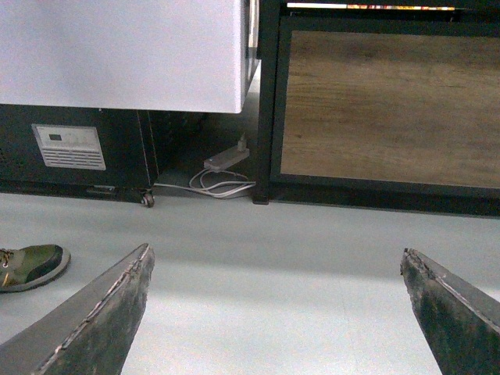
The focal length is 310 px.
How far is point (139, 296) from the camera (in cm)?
8.9
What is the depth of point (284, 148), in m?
0.906
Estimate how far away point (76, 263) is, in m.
0.800
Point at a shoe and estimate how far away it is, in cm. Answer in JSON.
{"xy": [31, 265], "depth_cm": 73.7}
